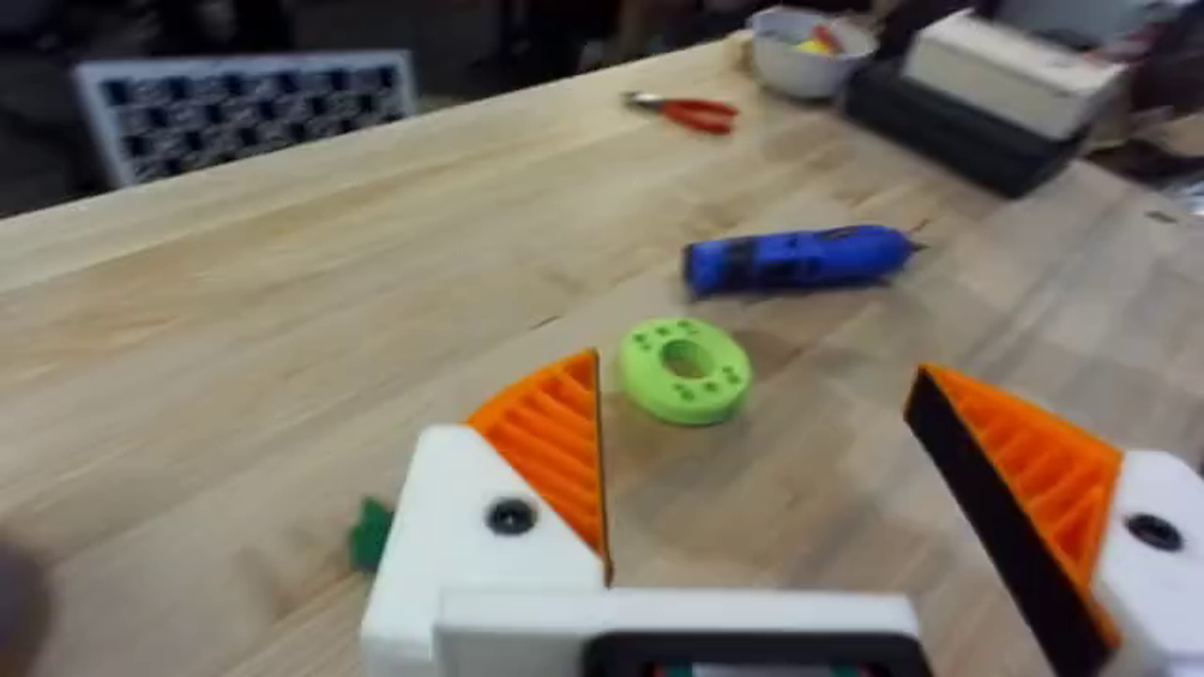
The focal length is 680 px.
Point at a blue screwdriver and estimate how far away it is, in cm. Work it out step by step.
Location: (804, 260)
Edge pixels: (800, 233), (805, 287)
Size in pixels = √((805 - 800)² + (287 - 233)²) = 54 px
True size ≈ 4.4 cm
Depth = focal length · true size / size in pixels = 680 · 4.4 / 54 = 55.4 cm
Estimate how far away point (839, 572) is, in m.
0.391
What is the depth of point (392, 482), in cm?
39.5
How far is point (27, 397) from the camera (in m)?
0.404
